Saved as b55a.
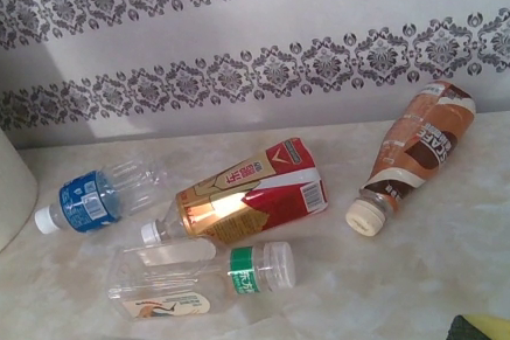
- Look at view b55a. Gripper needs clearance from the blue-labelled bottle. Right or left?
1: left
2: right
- 2: right
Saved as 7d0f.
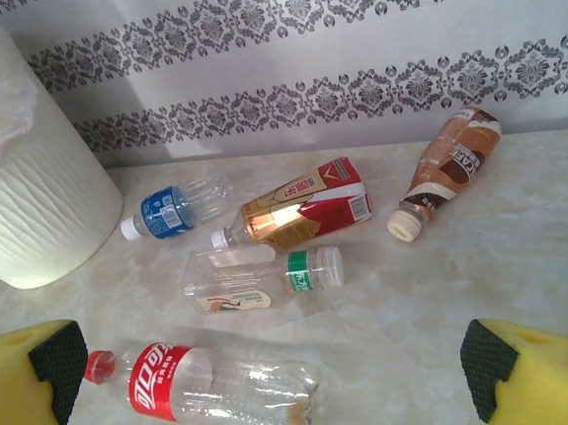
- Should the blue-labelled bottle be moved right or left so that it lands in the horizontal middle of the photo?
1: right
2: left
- 1: right
